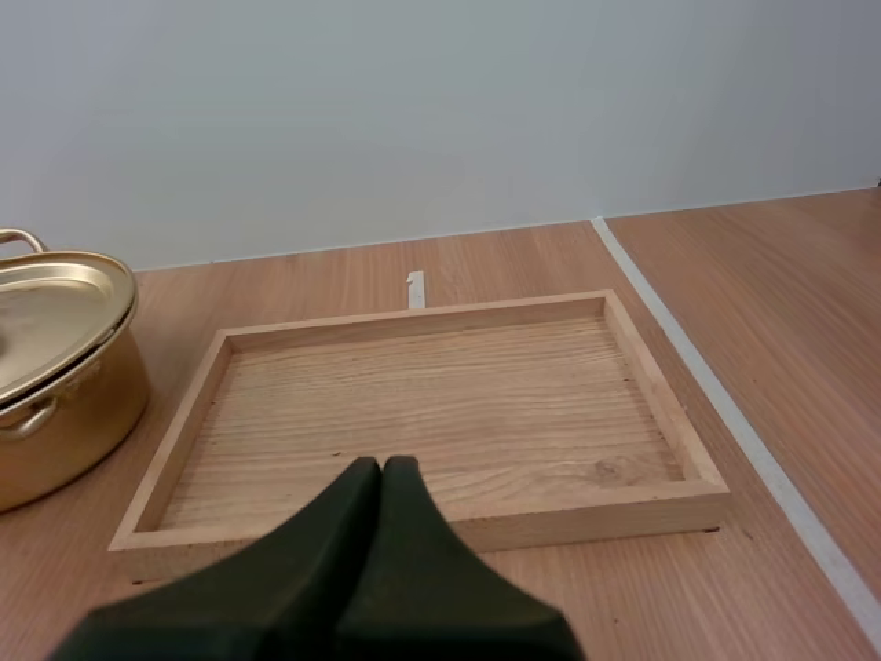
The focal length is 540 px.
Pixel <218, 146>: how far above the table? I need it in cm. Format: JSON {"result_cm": 10.1}
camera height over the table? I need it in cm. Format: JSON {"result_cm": 21.5}
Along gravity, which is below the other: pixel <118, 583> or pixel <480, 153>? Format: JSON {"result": "pixel <118, 583>"}
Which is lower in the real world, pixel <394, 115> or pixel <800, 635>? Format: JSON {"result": "pixel <800, 635>"}
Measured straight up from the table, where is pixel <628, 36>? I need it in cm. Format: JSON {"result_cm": 14.6}
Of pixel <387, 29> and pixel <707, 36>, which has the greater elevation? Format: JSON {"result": "pixel <387, 29>"}
